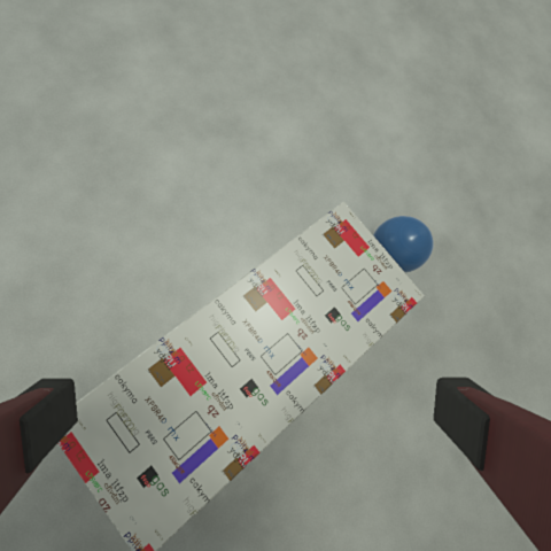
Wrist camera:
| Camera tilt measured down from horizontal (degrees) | 73 |
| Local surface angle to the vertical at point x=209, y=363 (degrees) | 90 |
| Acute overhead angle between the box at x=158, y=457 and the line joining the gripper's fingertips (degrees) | 39 |
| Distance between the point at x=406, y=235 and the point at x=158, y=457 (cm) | 20.1 |
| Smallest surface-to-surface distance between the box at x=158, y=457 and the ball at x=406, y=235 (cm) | 1.3 |
